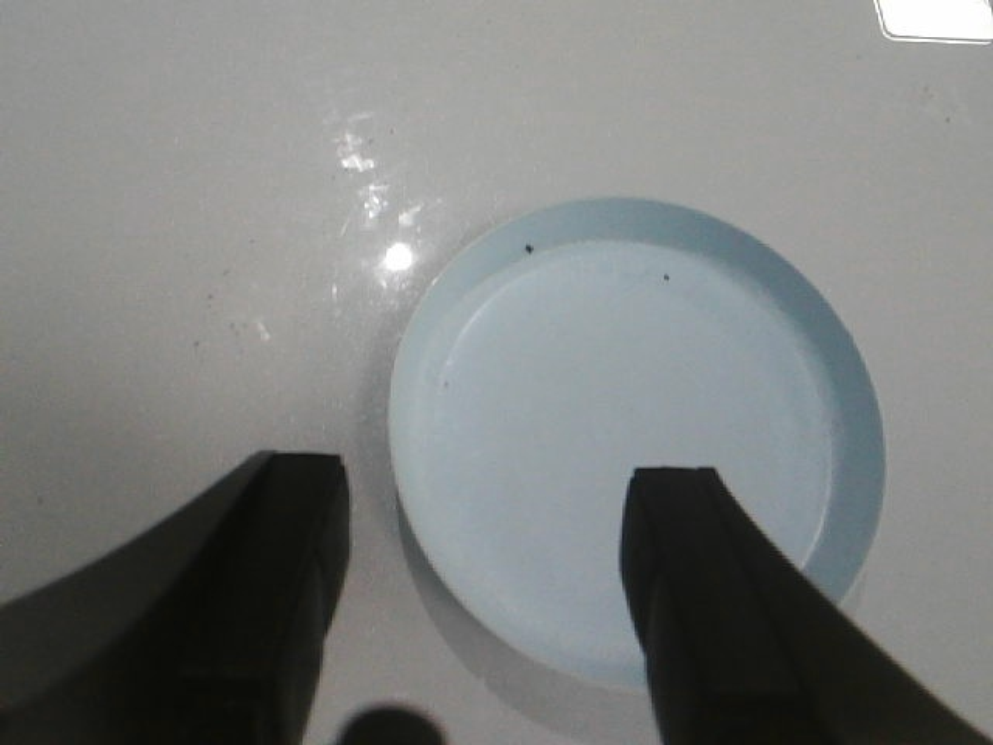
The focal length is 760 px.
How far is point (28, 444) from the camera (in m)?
0.283
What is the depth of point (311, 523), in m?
0.096
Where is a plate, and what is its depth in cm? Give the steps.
Pixel: (605, 337)
Edges: (412, 524), (849, 335)
Apparent size = sqrt((849 - 412)^2 + (524 - 335)^2) = 476 px
Real size: about 19.0 cm
Distance = focal length * real size / apparent size = 760 * 19.0 / 476 = 30.3 cm
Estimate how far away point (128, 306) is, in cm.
30.8
